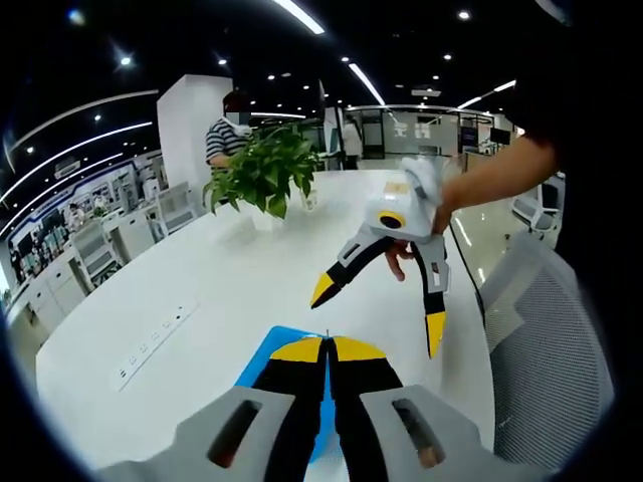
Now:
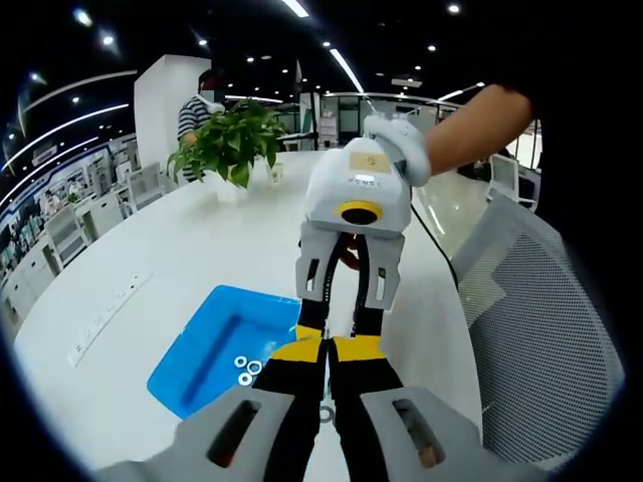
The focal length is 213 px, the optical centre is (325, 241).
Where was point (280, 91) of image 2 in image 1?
[303, 107]
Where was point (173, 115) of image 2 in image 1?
[199, 136]
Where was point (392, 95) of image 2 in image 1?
[413, 106]
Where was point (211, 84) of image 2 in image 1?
[235, 106]
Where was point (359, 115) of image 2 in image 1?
[382, 128]
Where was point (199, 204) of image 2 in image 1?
[235, 231]
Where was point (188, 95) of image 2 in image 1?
[213, 116]
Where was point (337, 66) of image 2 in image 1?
[356, 80]
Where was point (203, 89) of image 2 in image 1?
[228, 111]
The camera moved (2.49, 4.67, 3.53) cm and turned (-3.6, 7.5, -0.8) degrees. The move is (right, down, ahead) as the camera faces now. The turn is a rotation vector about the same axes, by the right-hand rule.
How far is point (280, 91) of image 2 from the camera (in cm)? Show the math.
In image 1: (303, 107)
Lens distortion: too large to triangulate
Estimated depth ≈ 434.4 cm
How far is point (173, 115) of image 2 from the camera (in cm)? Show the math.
In image 1: (199, 136)
Lens distortion: too large to triangulate
Estimated depth ≈ 205.5 cm
